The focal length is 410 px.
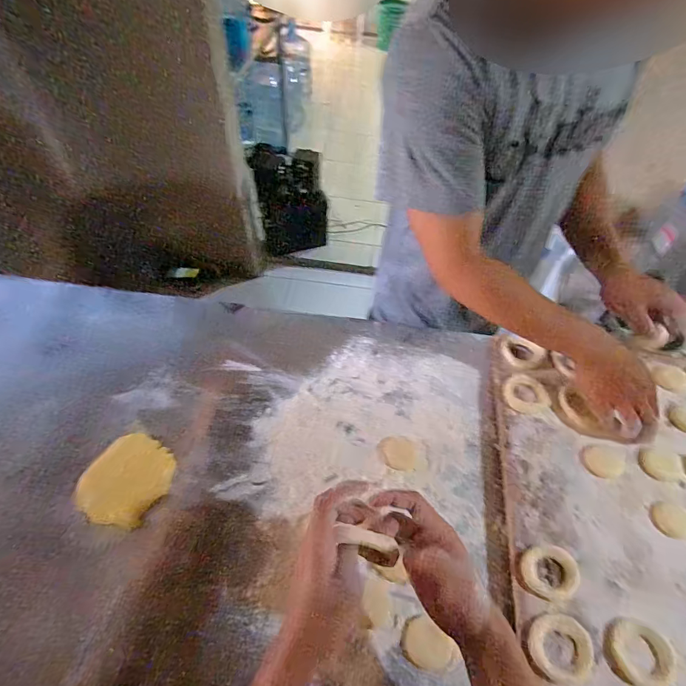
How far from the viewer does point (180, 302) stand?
0.752m

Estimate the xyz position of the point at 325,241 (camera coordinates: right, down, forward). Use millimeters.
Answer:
(-96, -551, 2304)

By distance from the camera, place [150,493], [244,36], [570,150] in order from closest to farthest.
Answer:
[150,493] < [570,150] < [244,36]

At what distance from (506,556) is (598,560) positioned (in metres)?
0.115

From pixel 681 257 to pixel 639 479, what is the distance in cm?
112.7

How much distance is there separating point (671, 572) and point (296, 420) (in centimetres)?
53.0

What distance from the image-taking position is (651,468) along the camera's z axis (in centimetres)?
54.7

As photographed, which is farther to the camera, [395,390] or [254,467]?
[395,390]

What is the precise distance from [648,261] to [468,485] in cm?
132.9

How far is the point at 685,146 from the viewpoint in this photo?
1652 mm

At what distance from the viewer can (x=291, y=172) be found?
6.913ft

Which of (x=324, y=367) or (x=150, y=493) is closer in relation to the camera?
(x=150, y=493)

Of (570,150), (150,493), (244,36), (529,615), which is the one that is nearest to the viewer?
(529,615)

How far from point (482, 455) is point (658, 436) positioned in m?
0.253

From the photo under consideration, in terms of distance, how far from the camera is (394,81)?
53.7cm

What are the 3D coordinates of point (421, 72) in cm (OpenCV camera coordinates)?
(9.3, -31.5, 49.7)

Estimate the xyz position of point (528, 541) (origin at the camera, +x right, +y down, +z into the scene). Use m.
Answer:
(0.237, 0.255, 0.491)

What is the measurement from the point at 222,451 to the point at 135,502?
122 mm

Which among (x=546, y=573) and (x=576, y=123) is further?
(x=576, y=123)

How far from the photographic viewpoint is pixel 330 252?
2330 mm

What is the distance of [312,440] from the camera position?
1.956 feet

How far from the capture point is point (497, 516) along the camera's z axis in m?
0.531

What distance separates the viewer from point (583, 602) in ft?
1.463
